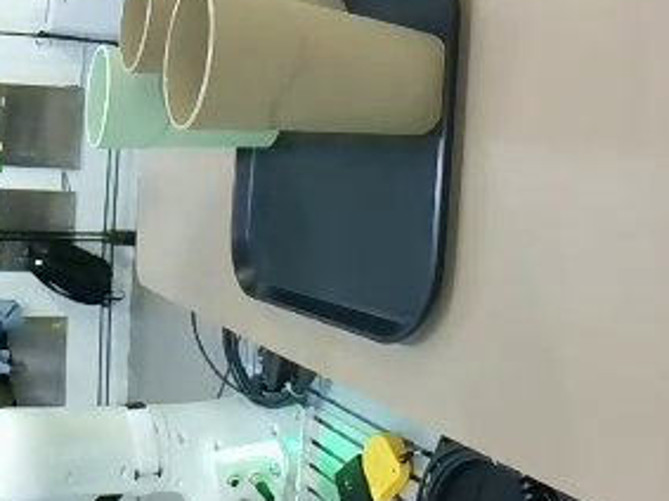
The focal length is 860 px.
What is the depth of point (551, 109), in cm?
42.9
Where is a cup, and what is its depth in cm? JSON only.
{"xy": [258, 60], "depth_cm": 44.0}
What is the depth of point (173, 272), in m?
1.02
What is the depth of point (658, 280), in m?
0.37
